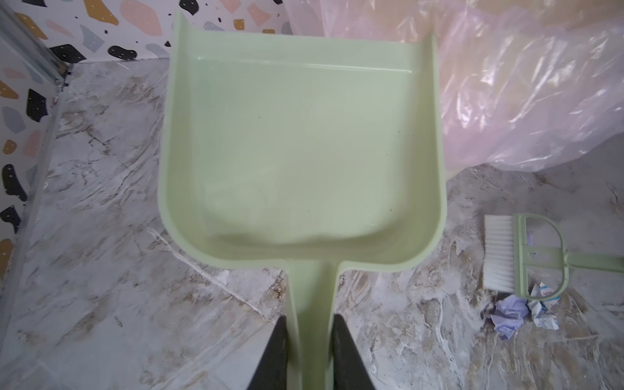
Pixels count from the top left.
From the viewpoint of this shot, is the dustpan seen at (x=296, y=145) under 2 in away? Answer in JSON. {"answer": false}
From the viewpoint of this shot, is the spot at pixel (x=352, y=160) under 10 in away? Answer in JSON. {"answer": true}
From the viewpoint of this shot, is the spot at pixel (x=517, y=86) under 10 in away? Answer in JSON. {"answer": true}
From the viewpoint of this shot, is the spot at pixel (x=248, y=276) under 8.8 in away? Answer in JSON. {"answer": false}
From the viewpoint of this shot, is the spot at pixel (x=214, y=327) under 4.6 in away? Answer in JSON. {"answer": false}
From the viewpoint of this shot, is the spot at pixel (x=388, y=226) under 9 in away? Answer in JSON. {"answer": true}
